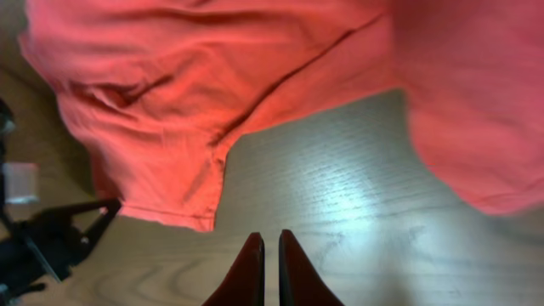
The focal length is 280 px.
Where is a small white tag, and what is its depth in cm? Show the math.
Location: (19, 171)
Endpoints: (20, 163), (20, 203)
Size in the image = 203 - 163 = 40 px
Physical size ≈ 4.1 cm
Distance = focal length · physical size / size in the image = 280 · 4.1 / 40 = 28.7 cm
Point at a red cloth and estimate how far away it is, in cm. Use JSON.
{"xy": [176, 75], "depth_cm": 27.6}
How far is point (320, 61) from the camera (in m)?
0.22
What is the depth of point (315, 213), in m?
0.28
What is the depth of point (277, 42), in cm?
23.0
